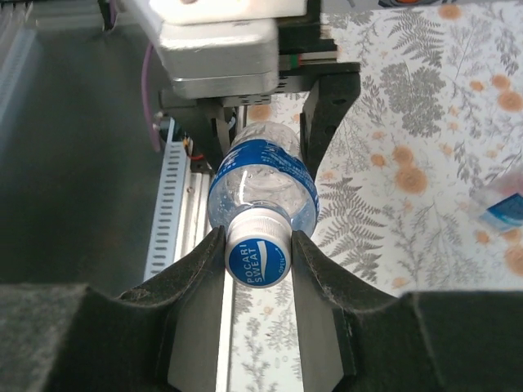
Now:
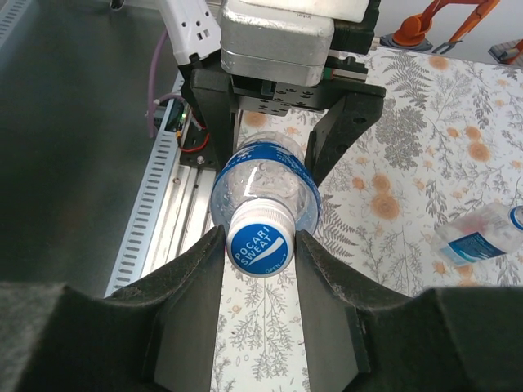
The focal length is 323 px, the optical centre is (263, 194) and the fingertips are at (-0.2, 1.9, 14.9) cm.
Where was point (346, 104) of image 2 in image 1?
[320, 89]
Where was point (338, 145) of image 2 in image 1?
[326, 128]
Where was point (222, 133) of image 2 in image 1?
[208, 142]
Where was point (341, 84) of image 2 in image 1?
[311, 69]
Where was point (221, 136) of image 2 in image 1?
[209, 145]
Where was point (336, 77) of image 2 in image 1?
[304, 63]
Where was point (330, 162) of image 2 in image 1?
[323, 145]
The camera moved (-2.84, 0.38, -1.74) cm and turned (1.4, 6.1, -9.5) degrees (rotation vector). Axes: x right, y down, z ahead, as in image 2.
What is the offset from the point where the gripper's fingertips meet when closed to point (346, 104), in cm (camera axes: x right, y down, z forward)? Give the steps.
Same point in image 1: (320, 89)
Lens distortion: small
Corrected for the turn = (320, 89) rotated by (-1.4, -6.1, 9.5) degrees = (300, 107)
Parallax in x = 300 - 346 = -46 px
Pixels from centre = 300 - 263 = 37 px
Depth = (focal length · move right - pixels from centre · move ahead) / parallax = (323 · (-2.84) - 37 · (-1.74)) / (-46) = (-917.32 - (-64.38)) / (-46) = -852.94 / (-46) = 18.5 cm
Right of the camera = (x - centre x) · depth / focal length = (346 - 263) · 18.5 / 323 = 4.8 cm
Down from the camera = (y - centre y) · depth / focal length = (104 - 194) · 18.5 / 323 = -5.2 cm
Offset = (right, down, depth) - fingertips = (4.8, -5.2, 18.5) - (-0.2, 1.9, 14.9) = (5.0, -7.1, 3.6) cm
Between the fingers? no
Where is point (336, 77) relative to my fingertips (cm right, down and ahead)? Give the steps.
Same point in image 1: (304, 63)
Lens distortion: small
Corrected for the turn = (304, 63) rotated by (-1.4, -6.1, 9.5) degrees = (289, 79)
Parallax in x = 289 - 336 = -47 px
Pixels from centre = 289 - 263 = 26 px
Depth = (focal length · move right - pixels from centre · move ahead) / parallax = (323 · (-2.84) - 26 · (-1.74)) / (-47) = (-917.32 - (-45.24)) / (-47) = -872.08 / (-47) = 18.6 cm
Right of the camera = (x - centre x) · depth / focal length = (336 - 263) · 18.6 / 323 = 4.2 cm
Down from the camera = (y - centre y) · depth / focal length = (77 - 194) · 18.6 / 323 = -6.7 cm
Offset = (right, down, depth) - fingertips = (4.2, -6.7, 18.6) - (-0.2, 1.9, 14.9) = (4.4, -8.6, 3.7) cm
Between the fingers? no
